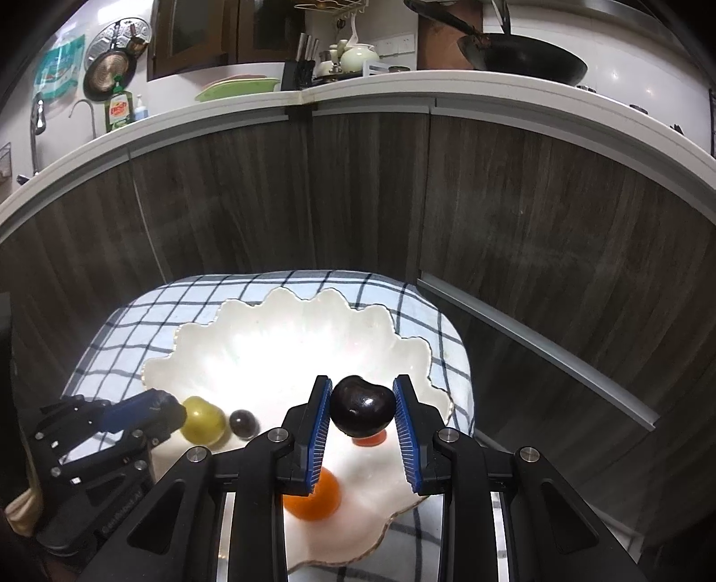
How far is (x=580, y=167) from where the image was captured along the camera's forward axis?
0.236m

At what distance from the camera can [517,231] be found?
355 millimetres

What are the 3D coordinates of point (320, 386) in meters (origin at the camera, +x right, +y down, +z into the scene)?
(-0.017, 0.032, 0.109)

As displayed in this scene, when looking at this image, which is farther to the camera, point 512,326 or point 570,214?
point 512,326

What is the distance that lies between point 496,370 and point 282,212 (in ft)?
2.115

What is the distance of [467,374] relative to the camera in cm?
29.2

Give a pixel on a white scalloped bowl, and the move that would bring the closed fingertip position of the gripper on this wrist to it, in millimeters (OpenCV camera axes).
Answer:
(287, 340), offset (-87, 1, 177)

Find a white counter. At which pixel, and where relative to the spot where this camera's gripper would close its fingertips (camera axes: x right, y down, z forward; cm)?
(367,90), offset (0.9, -43.9, 26.3)

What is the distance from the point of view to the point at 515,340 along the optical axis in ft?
1.425

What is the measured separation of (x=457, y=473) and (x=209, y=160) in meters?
0.673

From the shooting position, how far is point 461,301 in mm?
498

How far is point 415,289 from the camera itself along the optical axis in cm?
41.7

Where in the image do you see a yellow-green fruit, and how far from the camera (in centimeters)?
[204, 420], 19.6 centimeters

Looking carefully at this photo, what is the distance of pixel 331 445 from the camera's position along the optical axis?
0.733 feet

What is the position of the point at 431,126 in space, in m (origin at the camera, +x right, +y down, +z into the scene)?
(0.114, -0.300, 0.371)

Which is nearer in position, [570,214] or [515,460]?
[515,460]

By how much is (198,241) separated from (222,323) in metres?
0.397

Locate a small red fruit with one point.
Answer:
(369, 440)

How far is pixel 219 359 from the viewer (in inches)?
11.05

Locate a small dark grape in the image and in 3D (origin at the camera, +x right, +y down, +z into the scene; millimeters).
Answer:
[244,422], at (-105, 102, 216)

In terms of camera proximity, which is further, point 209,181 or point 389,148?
point 209,181

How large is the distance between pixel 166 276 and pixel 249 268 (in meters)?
0.235

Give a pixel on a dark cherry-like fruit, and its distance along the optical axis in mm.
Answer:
(363, 405), 110 mm
